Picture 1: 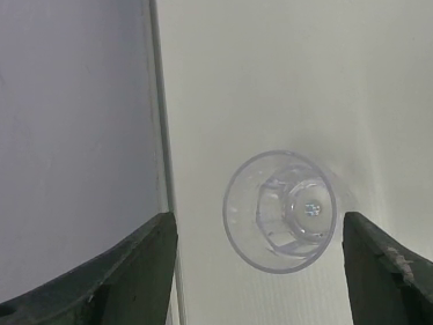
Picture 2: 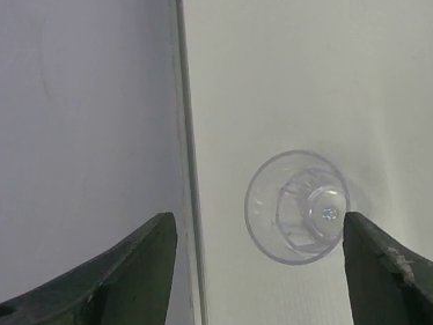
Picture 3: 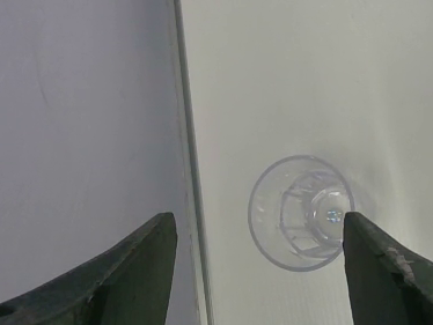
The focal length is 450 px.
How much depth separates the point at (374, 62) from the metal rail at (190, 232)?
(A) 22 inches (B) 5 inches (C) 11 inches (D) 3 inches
(B)
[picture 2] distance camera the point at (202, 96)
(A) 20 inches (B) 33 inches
(A)
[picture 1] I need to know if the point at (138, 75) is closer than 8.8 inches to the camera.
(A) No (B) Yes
(A)
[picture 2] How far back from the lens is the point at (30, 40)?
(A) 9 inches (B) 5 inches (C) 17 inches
(C)
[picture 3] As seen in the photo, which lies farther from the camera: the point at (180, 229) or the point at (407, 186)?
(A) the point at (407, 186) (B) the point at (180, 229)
(B)
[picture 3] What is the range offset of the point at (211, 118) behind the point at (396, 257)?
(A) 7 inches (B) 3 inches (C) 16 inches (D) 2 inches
(C)
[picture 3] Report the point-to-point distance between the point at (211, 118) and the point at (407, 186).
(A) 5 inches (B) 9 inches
(B)
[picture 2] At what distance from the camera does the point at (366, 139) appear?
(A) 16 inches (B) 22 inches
(A)
